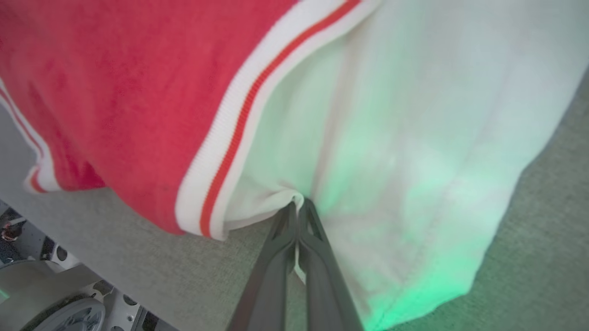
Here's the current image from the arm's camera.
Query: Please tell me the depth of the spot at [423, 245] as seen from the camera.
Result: It's about 0.087 metres away.
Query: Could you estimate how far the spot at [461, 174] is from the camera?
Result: Estimated at 0.090 metres.
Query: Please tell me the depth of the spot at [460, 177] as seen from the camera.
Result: It's about 0.090 metres away.
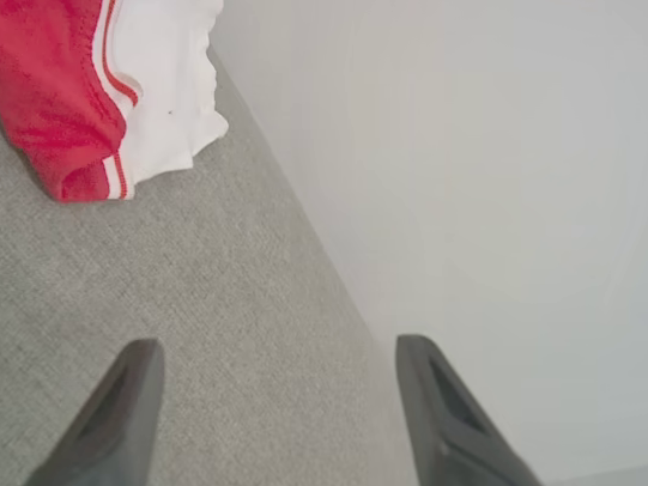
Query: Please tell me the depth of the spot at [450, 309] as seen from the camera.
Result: It's about 0.706 metres away.
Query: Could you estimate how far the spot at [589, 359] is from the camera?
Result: Estimated at 0.724 metres.
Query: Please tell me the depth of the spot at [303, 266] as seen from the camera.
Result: It's about 0.381 metres away.
